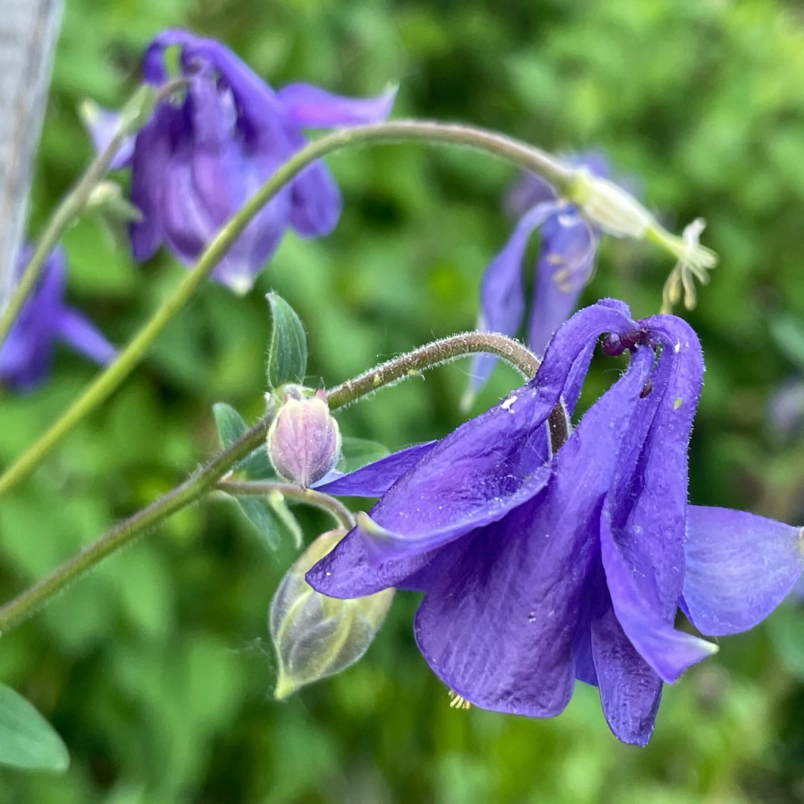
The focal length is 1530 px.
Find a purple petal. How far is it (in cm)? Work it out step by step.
Position in the image: (531, 575)
Edges: (470, 698), (646, 351)
Apparent span = sqrt((646 - 470)^2 + (698 - 351)^2) = 389 px
Actual span ≈ 3.4 cm
Depth = focal length * actual span / apparent span = 1530 * 3.4 / 389 = 13.4 cm
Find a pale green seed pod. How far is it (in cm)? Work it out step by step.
Position in the image: (320, 624)
Edges: (286, 696), (344, 531)
Apparent span = sqrt((344 - 286)^2 + (696 - 531)^2) = 175 px
Actual span ≈ 1.8 cm
Depth = focal length * actual span / apparent span = 1530 * 1.8 / 175 = 15.7 cm
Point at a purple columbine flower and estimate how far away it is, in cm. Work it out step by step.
Position in the image: (231, 156)
Edges: (130, 233), (393, 91)
Apparent span = sqrt((393 - 130)^2 + (233 - 91)^2) = 299 px
Actual span ≈ 4.1 cm
Depth = focal length * actual span / apparent span = 1530 * 4.1 / 299 = 21.0 cm
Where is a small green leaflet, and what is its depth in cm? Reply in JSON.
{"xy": [285, 345], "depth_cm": 16.2}
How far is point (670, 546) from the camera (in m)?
0.14
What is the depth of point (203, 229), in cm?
21.1
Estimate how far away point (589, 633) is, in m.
0.14
